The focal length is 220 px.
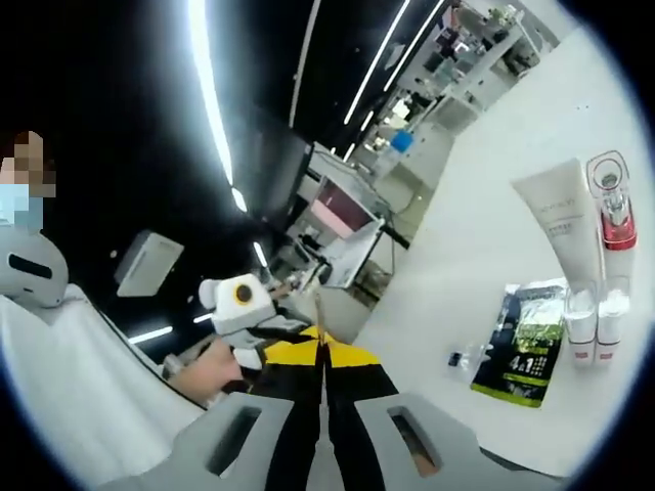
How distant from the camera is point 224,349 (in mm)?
237

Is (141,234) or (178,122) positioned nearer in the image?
(178,122)

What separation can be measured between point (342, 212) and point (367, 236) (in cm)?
14.5

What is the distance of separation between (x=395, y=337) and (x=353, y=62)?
14.934 ft

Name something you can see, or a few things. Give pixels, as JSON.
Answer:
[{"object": "dark sachet", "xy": [522, 348]}, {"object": "red-collared bottle", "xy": [612, 220]}, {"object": "tube", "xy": [558, 230]}]

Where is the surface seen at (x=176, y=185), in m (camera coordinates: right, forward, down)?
(-1.883, 2.231, -0.783)

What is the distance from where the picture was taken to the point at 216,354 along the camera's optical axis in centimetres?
25.0

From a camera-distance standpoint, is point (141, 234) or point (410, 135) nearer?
point (141, 234)

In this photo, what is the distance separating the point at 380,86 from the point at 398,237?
4.869 metres

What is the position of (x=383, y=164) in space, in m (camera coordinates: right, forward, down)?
(0.986, 3.339, -1.378)

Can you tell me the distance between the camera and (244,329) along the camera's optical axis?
234 mm

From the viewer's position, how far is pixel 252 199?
3.553 ft

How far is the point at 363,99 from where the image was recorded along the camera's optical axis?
4.192 metres

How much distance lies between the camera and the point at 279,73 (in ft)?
7.179

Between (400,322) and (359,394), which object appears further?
(400,322)

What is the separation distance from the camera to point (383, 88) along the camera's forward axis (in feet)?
12.962

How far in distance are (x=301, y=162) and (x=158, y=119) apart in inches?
78.67

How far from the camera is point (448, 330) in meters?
0.305
